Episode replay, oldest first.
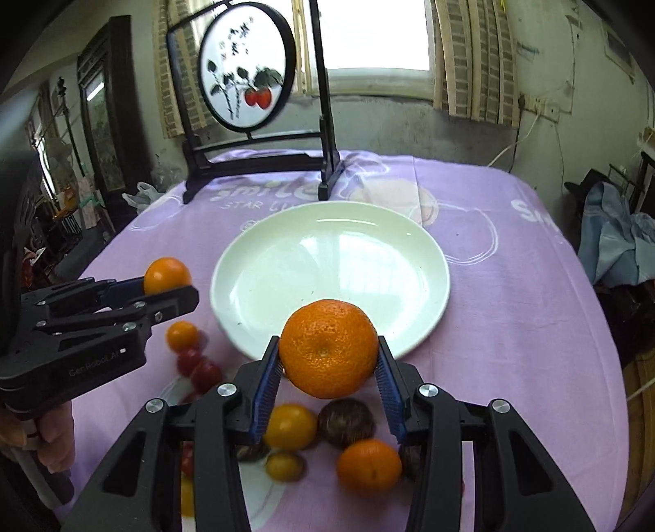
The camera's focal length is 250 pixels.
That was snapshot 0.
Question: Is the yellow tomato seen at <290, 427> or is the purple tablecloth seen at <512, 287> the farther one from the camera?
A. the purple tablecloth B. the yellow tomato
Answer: A

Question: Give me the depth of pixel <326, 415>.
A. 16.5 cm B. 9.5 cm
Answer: A

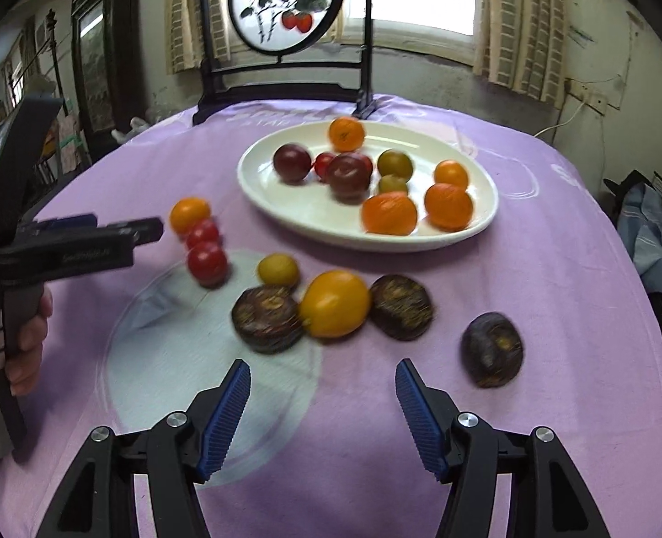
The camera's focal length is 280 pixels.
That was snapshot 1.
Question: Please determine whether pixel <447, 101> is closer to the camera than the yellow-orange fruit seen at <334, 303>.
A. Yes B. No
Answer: B

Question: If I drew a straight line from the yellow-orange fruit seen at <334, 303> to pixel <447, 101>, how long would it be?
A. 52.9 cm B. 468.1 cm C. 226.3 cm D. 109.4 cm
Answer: D

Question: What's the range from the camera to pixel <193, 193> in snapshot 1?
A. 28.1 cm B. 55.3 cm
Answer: A

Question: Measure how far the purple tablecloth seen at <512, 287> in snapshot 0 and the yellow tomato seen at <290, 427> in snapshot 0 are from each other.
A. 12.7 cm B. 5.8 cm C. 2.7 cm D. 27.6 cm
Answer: D

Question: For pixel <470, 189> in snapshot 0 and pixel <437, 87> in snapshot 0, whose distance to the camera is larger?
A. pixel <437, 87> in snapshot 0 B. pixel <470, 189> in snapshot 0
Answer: A

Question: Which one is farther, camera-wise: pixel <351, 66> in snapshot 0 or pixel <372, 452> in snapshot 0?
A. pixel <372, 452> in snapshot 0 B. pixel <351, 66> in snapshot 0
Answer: B

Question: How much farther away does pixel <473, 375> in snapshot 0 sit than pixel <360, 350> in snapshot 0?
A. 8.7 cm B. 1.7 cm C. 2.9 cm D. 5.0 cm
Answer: A

